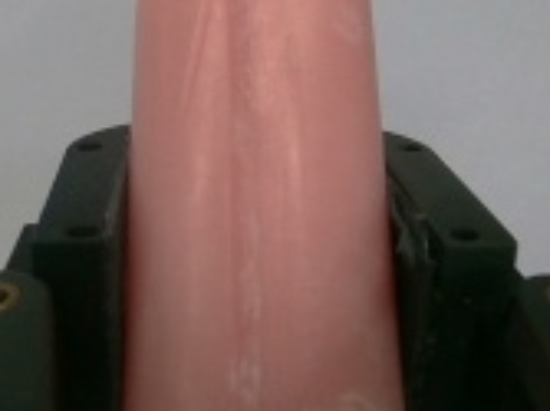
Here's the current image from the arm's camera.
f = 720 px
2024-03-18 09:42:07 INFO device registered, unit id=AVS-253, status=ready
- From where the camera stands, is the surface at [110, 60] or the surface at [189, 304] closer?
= surface at [189, 304]
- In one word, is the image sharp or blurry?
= Blurry
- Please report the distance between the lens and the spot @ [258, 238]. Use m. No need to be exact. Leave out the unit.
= 0.08
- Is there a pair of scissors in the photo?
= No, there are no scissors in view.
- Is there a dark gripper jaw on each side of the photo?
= Yes, there is a dark jaw on both the left and the right.
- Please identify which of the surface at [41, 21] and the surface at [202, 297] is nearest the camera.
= surface at [202, 297]
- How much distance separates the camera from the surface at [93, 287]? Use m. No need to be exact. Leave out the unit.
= 0.08
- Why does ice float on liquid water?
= Ice floats because it is less dense than liquid water.
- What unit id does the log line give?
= The unit id is AVS-253.
